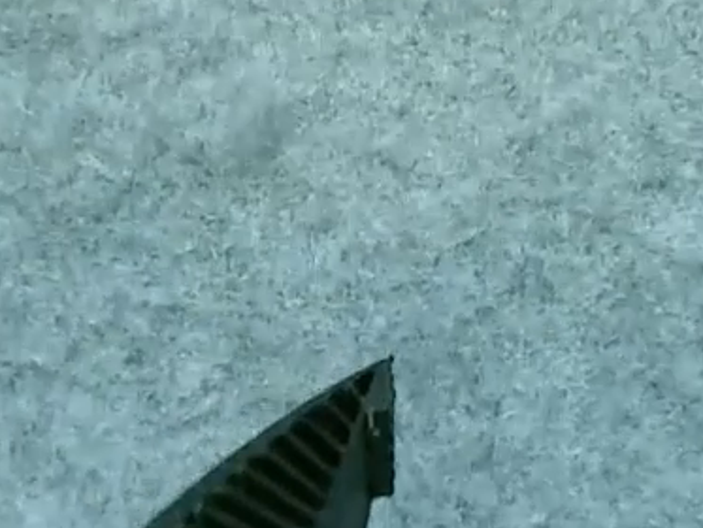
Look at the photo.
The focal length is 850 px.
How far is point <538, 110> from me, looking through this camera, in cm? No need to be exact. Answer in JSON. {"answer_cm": 16}
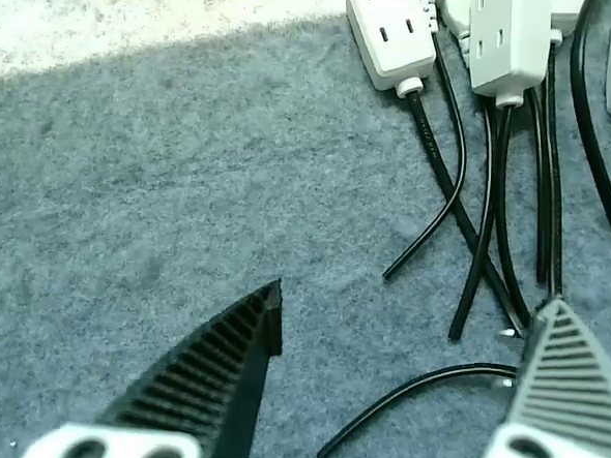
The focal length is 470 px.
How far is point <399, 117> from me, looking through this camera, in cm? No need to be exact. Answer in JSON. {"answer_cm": 22}
